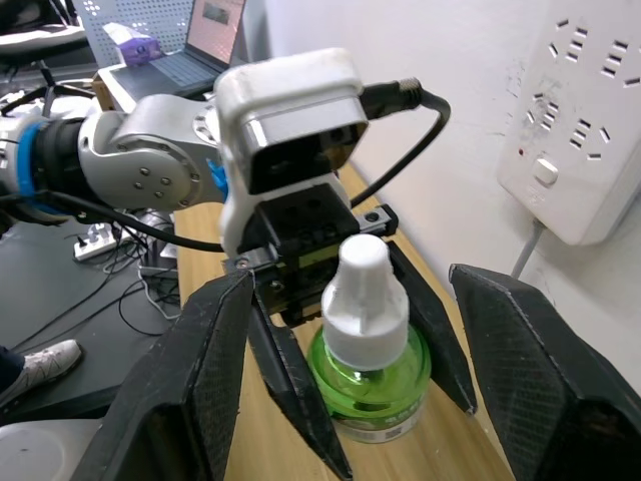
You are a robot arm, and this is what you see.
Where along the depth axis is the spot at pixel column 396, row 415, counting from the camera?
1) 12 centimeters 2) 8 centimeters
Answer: 1
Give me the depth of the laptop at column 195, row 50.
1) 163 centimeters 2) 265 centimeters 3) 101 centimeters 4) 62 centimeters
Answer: 3
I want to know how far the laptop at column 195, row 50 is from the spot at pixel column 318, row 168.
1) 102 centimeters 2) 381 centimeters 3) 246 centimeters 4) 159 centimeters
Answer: 1
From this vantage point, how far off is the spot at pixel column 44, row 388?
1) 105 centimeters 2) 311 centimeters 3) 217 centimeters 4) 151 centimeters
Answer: 1
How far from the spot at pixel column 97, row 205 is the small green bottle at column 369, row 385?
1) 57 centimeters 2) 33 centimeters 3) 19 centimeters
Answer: 3
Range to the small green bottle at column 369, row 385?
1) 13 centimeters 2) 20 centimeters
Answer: 1
